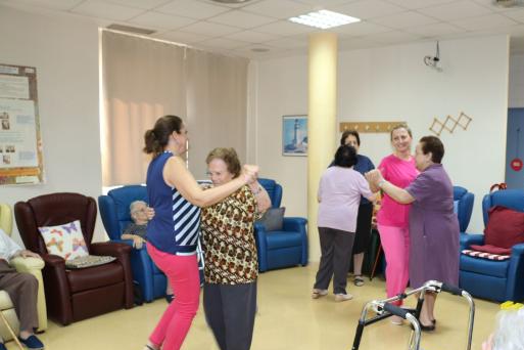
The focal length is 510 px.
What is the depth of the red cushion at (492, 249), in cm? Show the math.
Endpoints: (470, 245), (510, 252)
Real size ≈ 39.0 cm
Size in pixels = sqrt((510 - 470)^2 + (252 - 245)^2) = 41 px
Depth = focal length * real size / size in pixels = 510 * 39.0 / 41 = 485.1 cm
